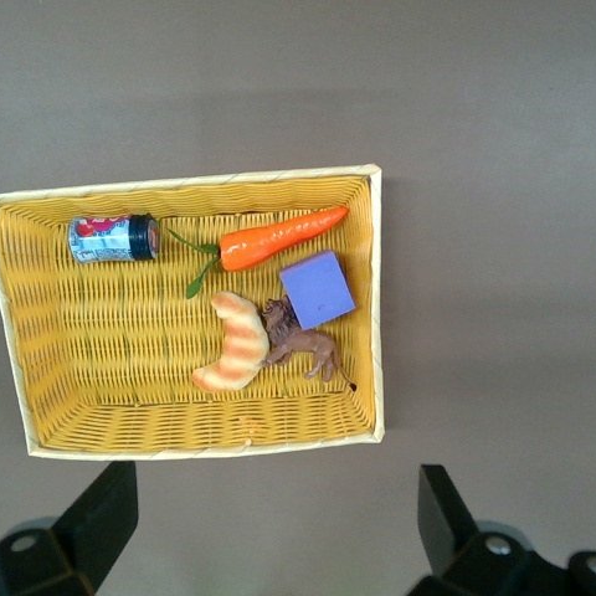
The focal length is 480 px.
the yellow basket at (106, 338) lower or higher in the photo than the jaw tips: higher
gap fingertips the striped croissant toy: 0.36m
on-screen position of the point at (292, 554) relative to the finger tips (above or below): below
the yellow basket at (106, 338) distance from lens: 0.55m
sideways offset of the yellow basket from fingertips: left 0.23m
